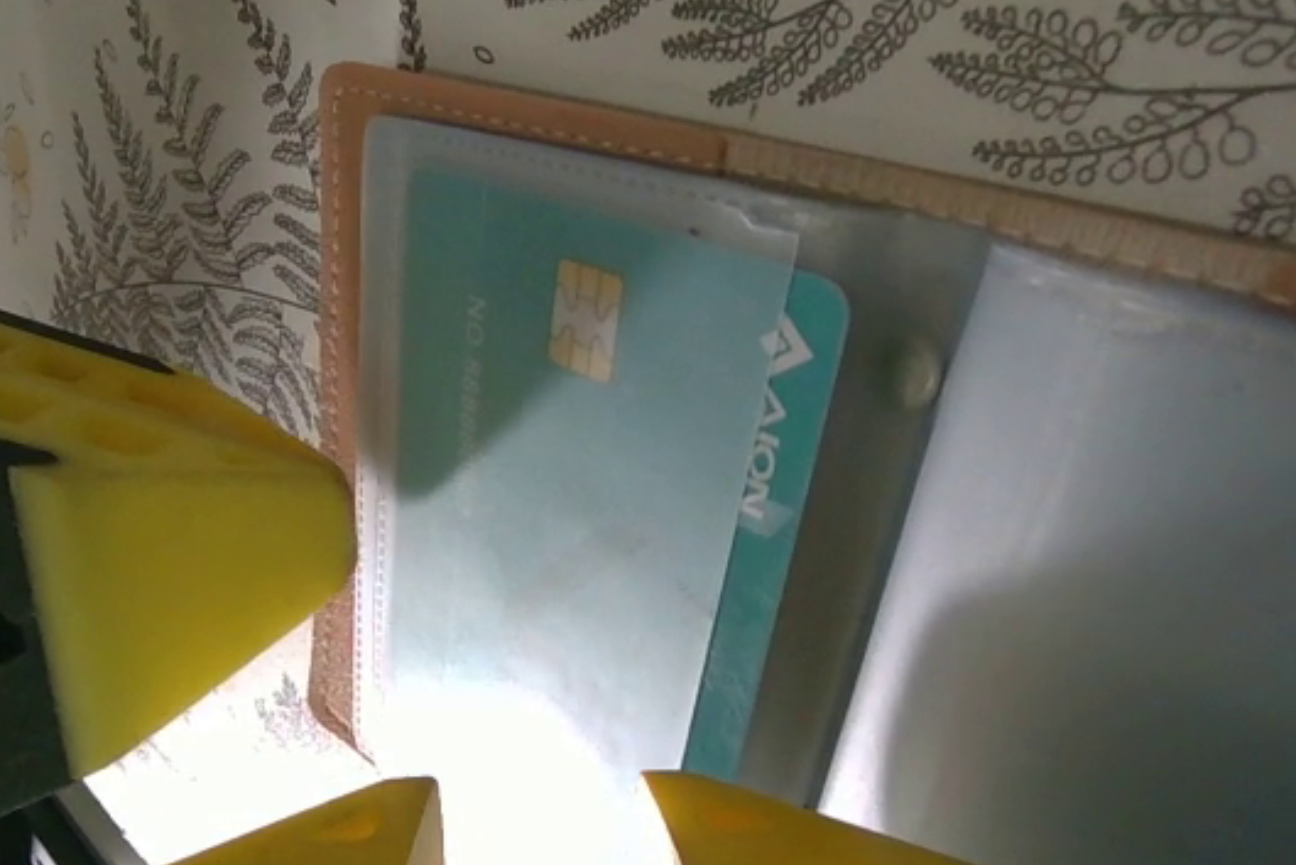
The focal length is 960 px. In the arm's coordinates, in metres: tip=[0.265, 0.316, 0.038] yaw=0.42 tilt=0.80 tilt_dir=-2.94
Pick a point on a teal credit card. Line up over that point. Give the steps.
Teal credit card: pixel (584, 493)
Spot straight below the gripper: (640, 753)
Offset right in the picture: about -0.007 m
Offset up in the picture: about 0.028 m
Picture right, in the arm's axes = (cos(yaw), sin(yaw)) = (cos(0.42), sin(0.42)) = (0.913, 0.408)
Picture up, in the arm's axes = (-sin(yaw), cos(yaw)) = (-0.408, 0.913)
Move = offset right * picture right + offset up * picture up = -0.007 * (0.913, 0.408) + 0.028 * (-0.408, 0.913) = (-0.018, 0.023) m
Target = tip + move = (0.265, 0.316) + (-0.018, 0.023) = (0.247, 0.339) m
Distance to move = sqrt((-0.018)^2 + 0.023^2) = 0.029 m
Lined up already (within 0.02 m)? 0.029 >= 0.02, so no
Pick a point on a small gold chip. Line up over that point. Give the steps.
Small gold chip: pixel (589, 324)
Spot straight below the gripper: (640, 753)
Offset right in the picture: about -0.007 m
Offset up in the picture: about 0.047 m
Picture right, in the arm's axes = (cos(yaw), sin(yaw)) = (cos(0.42), sin(0.42)) = (0.913, 0.408)
Picture up, in the arm's axes = (-sin(yaw), cos(yaw)) = (-0.408, 0.913)
Move = offset right * picture right + offset up * picture up = -0.007 * (0.913, 0.408) + 0.047 * (-0.408, 0.913) = (-0.026, 0.040) m
Target = tip + move = (0.265, 0.316) + (-0.026, 0.040) = (0.239, 0.356) m
Distance to move = sqrt((-0.026)^2 + 0.040^2) = 0.048 m
Lined up already (within 0.02 m)? 0.048 >= 0.02, so no
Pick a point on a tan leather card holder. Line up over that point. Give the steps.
Tan leather card holder: pixel (1074, 579)
Spot straight below the gripper: (640, 753)
Offset right in the picture: about 0.038 m
Offset up in the picture: about 0.031 m
Picture right, in the arm's axes = (cos(yaw), sin(yaw)) = (cos(0.42), sin(0.42)) = (0.913, 0.408)
Picture up, in the arm's axes = (-sin(yaw), cos(yaw)) = (-0.408, 0.913)
Move = offset right * picture right + offset up * picture up = 0.038 * (0.913, 0.408) + 0.031 * (-0.408, 0.913) = (0.022, 0.044) m
Target = tip + move = (0.265, 0.316) + (0.022, 0.044) = (0.287, 0.360) m
Distance to move = sqrt(0.022^2 + 0.044^2) = 0.049 m
Lined up already (within 0.02 m)? 0.049 >= 0.02, so no
